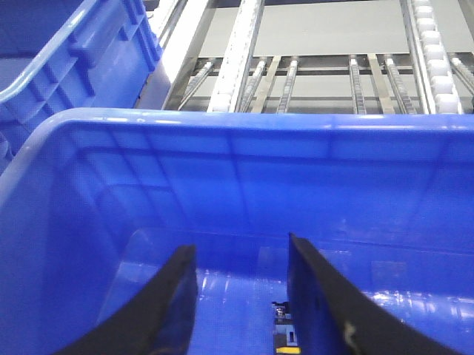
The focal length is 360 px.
If you want to line up with the blue crate near (109, 188), is it a left or a right move? -> left
By how much should the gripper move forward to bring its tips level with the blue crate near (109, 188) (inches)? -> 7.9 in
